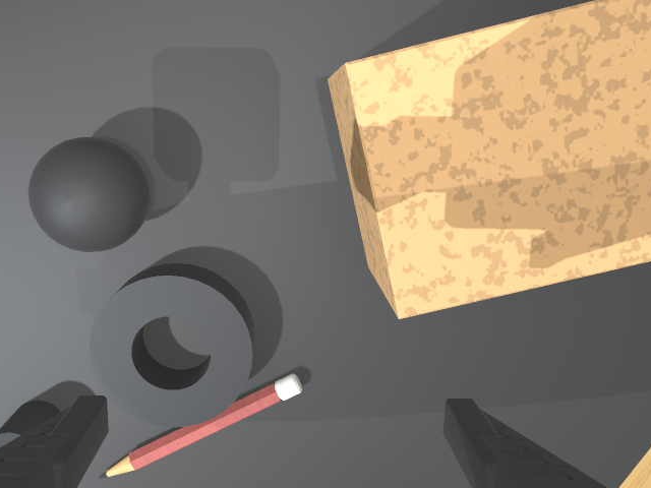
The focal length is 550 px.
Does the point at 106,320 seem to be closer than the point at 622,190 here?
No

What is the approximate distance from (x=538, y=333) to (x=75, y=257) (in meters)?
0.20

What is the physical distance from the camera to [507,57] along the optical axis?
159 mm

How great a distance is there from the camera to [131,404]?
8.78 inches

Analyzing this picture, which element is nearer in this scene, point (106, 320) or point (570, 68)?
point (570, 68)

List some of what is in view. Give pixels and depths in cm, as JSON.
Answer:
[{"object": "ball", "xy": [89, 194], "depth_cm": 18.1}, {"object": "pencil", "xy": [210, 427], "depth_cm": 23.9}, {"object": "box", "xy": [535, 149], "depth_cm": 16.6}]

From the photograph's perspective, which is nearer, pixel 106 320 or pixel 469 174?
pixel 469 174

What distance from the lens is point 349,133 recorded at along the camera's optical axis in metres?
0.19

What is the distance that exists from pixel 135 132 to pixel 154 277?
0.193ft

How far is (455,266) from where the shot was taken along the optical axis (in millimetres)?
172

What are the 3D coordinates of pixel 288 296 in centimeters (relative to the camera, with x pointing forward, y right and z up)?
(23.8, -1.6, -2.3)

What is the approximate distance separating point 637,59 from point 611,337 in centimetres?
13.6

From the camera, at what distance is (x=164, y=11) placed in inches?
8.23

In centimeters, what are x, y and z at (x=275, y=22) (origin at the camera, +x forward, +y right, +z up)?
(21.3, -2.0, 8.6)

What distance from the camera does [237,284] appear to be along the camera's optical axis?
0.771 ft

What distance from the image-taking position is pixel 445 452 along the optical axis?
260 millimetres

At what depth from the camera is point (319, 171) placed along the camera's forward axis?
0.23 metres

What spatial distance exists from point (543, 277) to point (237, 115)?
12.8 centimetres
